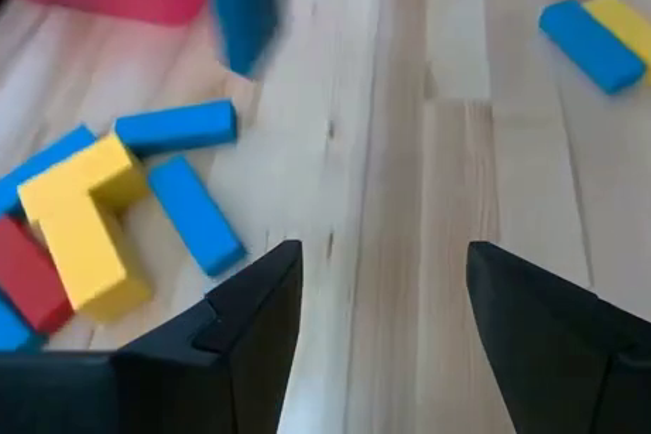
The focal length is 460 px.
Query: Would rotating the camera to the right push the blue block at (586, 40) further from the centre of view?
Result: No.
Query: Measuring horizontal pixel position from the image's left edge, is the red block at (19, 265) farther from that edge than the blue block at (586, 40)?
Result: No.
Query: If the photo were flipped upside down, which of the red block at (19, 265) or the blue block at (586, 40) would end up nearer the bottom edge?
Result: The blue block.
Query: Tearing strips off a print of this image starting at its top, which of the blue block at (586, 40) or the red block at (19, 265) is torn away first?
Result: The blue block.
